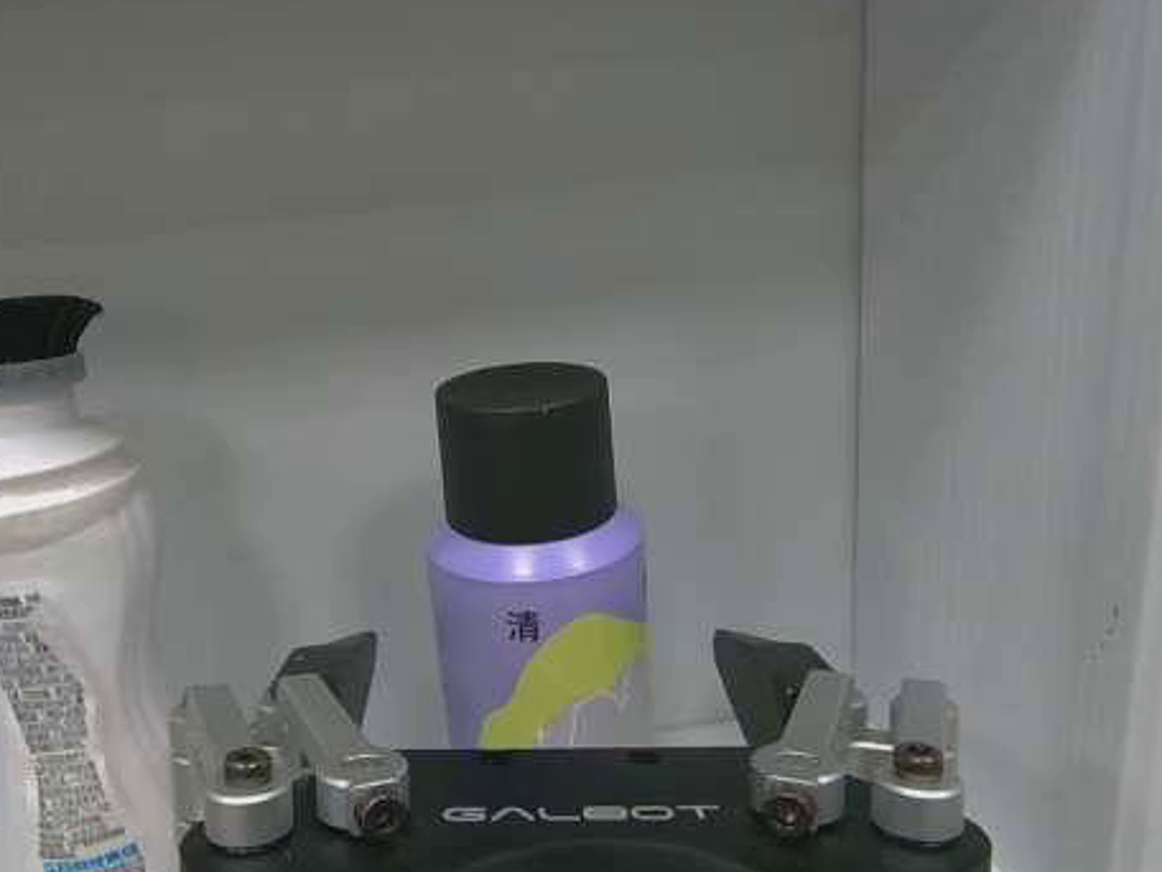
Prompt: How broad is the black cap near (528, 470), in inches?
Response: 1.3 in.

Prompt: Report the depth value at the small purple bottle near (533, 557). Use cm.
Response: 18.5 cm.

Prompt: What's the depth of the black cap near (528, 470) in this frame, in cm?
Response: 18.4 cm.

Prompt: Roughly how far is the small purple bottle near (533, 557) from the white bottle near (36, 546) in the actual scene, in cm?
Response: 8.8 cm.

